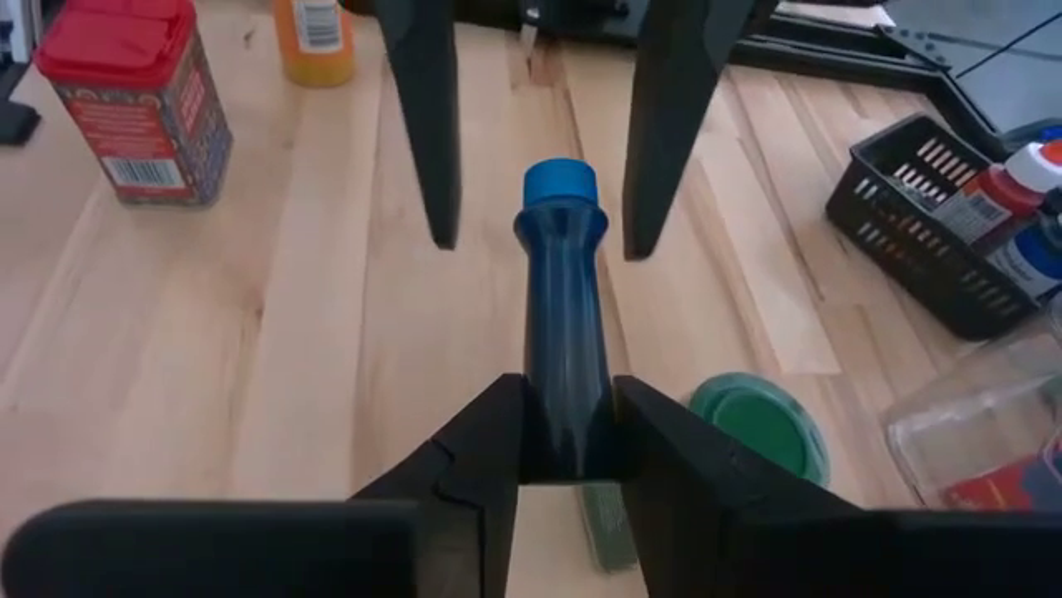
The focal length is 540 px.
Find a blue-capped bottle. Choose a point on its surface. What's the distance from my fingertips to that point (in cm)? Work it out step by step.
Where the fingertips would meet: at (579, 393), depth ≈ 10.9 cm
Blue-capped bottle: at (561, 221), depth ≈ 10.9 cm
Ahead = object depth - fingertip depth = 10.9 - 10.9 = 0.0 cm
Right of the fingertips ≈ -0.4 cm
Down from the fingertips ≈ -3.5 cm
Distance = √(ahead² + right² + down²) = √(0.0² + (-0.4)² + (-3.5)²) = 3.5 cm
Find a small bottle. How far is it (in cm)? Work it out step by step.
Pixel: (316, 35)
Opposite edges: (279, 43), (352, 43)
Apparent span = 352 - 279 = 73 px
Actual span ≈ 4.3 cm
Depth = focal length · actual span / apparent span = 540 · 4.3 / 73 = 31.8 cm
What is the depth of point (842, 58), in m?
0.498
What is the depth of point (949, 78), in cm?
52.1
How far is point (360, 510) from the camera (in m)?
0.035
